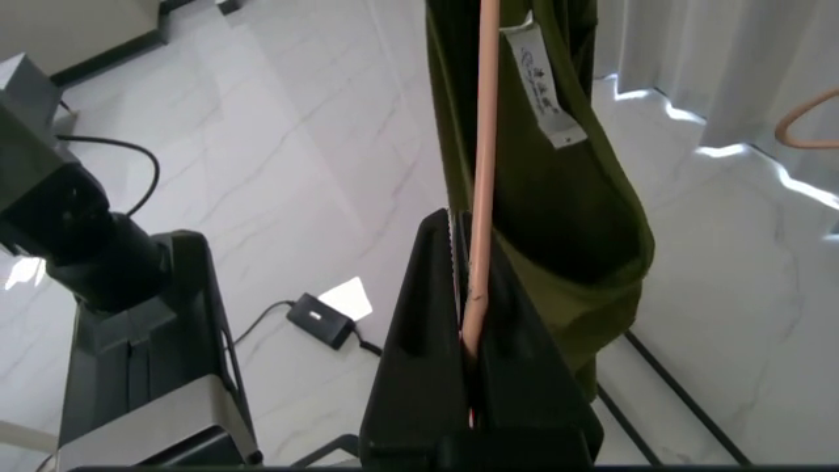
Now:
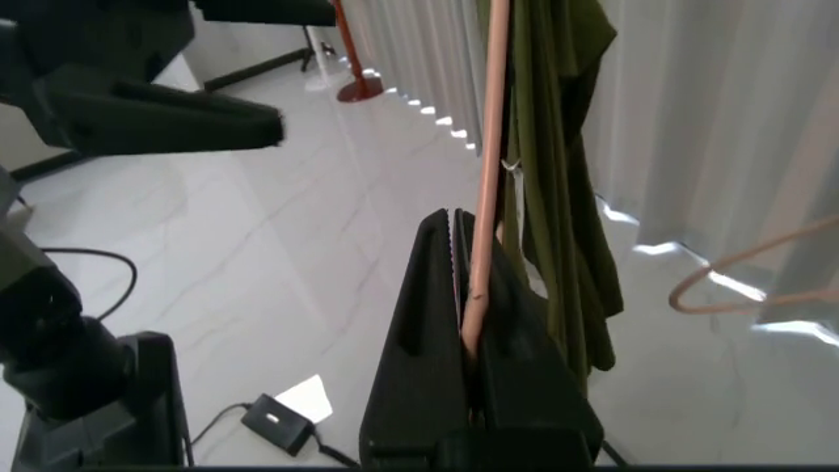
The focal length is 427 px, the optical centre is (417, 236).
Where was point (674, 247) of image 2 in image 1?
[743, 149]
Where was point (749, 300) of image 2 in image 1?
[825, 210]
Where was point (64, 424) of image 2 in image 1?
[111, 316]
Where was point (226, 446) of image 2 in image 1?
[274, 338]
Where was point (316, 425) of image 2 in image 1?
[356, 322]
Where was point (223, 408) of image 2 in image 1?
[269, 305]
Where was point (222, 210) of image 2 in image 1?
[255, 113]
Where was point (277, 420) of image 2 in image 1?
[319, 317]
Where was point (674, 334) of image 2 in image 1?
[731, 244]
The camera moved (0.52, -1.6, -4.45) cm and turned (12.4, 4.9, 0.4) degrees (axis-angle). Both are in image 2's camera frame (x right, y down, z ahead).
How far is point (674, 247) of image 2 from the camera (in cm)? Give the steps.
Same point in image 1: (743, 149)
Lens distortion: small
Without the rotation = (743, 149) rotated by (-12.4, -4.9, -0.4) degrees = (683, 243)
Parallax in x = 683 − 674 = 9 px, too small to triangulate
Estimated depth ≈ 140.3 cm
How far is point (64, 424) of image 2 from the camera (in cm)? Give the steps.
Same point in image 1: (111, 316)
Lens distortion: small
Without the rotation = (111, 316) rotated by (-12.4, -4.9, -0.4) degrees = (28, 430)
Parallax in x = 28 − 64 = -36 px
Pixels from centre = 28 − 417 = -389 px
Depth = (focal length × move right − pixels from centre × move ahead) ÷ parallax = (427 × 0.52 − (-389) × (-4.45)) ÷ (-36) = (222.04 − 1731.05) ÷ (-36) = -1509.01 ÷ (-36) = 41.9 cm
